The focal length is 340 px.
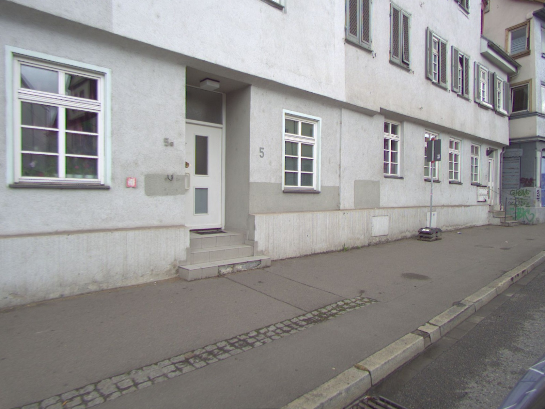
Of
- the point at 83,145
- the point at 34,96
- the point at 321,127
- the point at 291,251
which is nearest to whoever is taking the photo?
the point at 34,96

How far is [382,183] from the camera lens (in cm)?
957

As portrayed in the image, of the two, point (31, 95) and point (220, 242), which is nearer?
point (31, 95)

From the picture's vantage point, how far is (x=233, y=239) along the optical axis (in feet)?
21.4

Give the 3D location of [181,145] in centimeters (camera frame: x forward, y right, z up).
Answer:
(569, -153, 96)

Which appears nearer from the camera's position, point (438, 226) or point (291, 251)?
point (291, 251)

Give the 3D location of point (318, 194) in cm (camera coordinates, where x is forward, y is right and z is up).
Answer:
(789, 108, 22)

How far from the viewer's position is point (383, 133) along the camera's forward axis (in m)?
9.51

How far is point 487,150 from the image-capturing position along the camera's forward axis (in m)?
14.8

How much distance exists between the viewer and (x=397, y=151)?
10478 mm

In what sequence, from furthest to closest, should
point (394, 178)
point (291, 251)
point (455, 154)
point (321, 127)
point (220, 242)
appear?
point (455, 154), point (394, 178), point (321, 127), point (291, 251), point (220, 242)

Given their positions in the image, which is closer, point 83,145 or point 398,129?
point 83,145

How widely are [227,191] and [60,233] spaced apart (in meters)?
3.40

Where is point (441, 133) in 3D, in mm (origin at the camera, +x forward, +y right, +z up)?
(12068, 5998, 2437)

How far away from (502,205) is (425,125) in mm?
7914

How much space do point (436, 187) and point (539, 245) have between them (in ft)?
11.3

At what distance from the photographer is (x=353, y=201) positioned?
8668 mm

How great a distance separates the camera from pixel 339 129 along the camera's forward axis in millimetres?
8280

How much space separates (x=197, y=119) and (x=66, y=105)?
2544mm

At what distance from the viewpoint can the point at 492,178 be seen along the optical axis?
51.8 feet

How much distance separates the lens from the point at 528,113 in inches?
624

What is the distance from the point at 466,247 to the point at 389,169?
289 cm

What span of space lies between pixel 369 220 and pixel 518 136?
12.2 m
